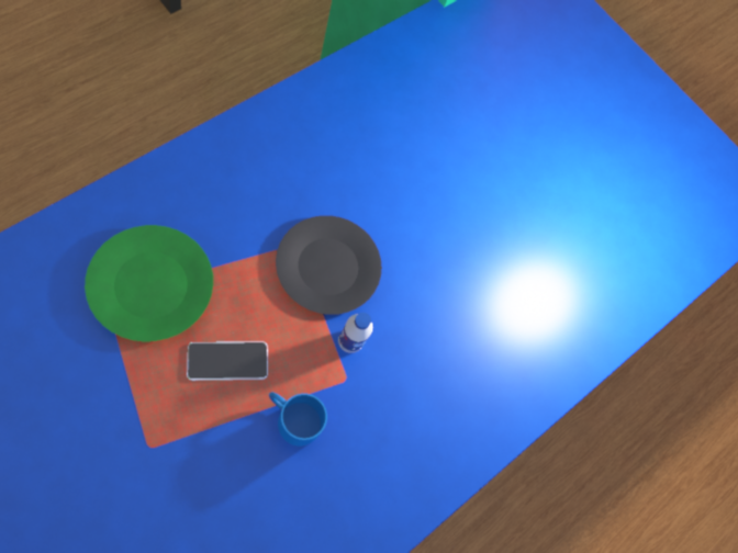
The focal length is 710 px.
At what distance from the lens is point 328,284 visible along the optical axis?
146.8 centimetres

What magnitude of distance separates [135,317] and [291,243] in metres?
0.346

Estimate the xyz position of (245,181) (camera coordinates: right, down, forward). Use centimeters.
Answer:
(-26.6, -20.5, 152.2)

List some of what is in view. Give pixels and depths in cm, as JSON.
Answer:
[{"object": "plate", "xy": [328, 264], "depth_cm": 148.4}, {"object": "bottle", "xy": [355, 333], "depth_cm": 133.1}, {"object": "mug", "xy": [300, 418], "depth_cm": 135.7}]

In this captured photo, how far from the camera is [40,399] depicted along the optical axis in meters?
1.282

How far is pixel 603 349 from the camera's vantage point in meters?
1.541

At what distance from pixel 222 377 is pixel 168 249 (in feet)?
0.944

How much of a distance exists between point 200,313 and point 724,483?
1844 mm

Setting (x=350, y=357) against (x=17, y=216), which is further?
(x=17, y=216)

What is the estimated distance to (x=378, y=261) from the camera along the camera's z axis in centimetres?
149.3

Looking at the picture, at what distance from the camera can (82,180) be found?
7.464 ft

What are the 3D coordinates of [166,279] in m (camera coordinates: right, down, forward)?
(-0.404, 0.006, 1.405)

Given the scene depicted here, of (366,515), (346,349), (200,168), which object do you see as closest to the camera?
(366,515)

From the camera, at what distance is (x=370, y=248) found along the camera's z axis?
150.3 cm

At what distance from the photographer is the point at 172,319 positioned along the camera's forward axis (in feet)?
4.503

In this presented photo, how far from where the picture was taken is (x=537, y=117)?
68.25 inches

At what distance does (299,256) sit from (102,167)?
1147mm

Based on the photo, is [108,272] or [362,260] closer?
[108,272]
